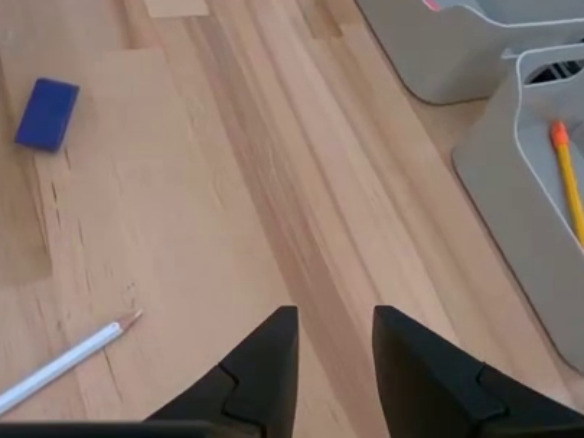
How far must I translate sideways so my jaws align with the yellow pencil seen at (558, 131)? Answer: Right by 19 cm
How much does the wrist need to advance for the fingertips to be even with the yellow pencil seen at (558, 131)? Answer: 27 cm
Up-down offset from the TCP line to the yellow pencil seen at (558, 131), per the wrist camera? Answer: Up by 1 cm
